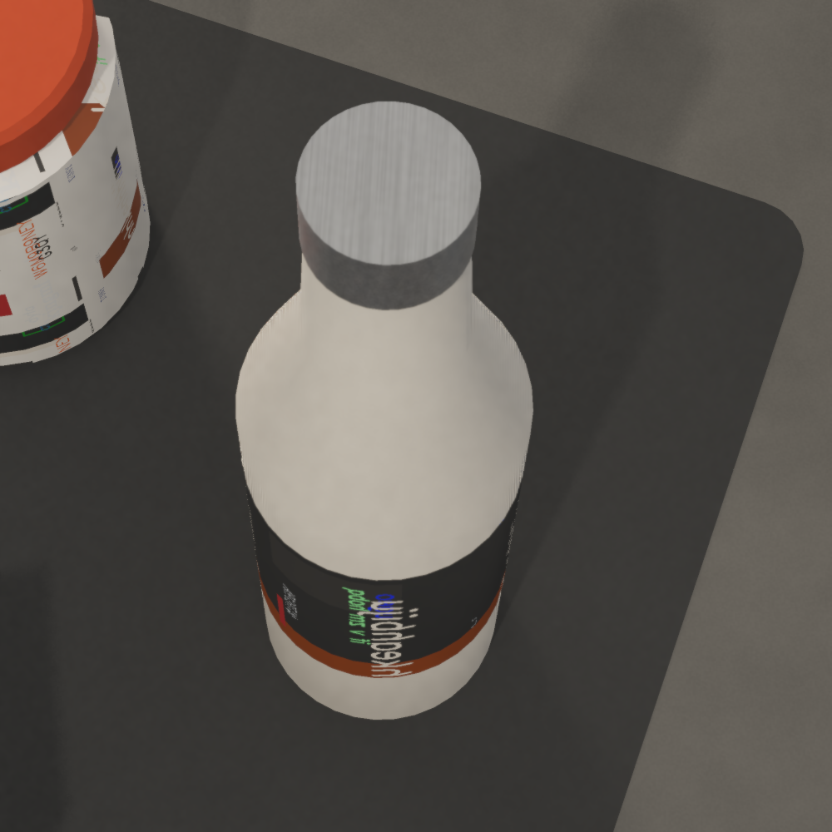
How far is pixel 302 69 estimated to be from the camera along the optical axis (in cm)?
62.6

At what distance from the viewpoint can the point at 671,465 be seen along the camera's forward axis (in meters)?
0.582

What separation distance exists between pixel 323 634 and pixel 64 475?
0.115 metres

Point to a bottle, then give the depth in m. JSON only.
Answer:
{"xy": [383, 423], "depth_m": 0.400}

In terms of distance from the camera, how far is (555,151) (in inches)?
24.30

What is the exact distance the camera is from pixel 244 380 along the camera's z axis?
0.433 metres

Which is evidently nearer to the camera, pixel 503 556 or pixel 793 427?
pixel 503 556

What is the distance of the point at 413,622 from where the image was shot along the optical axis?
0.478m

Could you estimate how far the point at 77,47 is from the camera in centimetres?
49.5

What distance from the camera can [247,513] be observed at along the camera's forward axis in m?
0.574

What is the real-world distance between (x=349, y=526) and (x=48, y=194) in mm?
136

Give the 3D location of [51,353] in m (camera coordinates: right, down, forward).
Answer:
(-0.098, -0.017, 0.581)

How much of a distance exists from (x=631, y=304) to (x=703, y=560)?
76 mm

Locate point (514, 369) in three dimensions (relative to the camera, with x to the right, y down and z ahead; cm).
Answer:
(1.9, -0.9, 42.8)

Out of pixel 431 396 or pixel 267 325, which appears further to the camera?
pixel 267 325

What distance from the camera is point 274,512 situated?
437 mm

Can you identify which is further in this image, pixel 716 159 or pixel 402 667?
pixel 716 159

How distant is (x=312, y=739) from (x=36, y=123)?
0.561 feet
